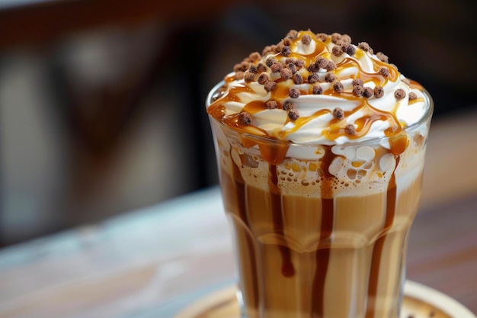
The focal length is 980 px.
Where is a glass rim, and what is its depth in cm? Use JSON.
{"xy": [350, 142], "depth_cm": 35.6}
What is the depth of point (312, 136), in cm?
35.8
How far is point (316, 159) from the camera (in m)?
0.36
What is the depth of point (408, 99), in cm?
37.9
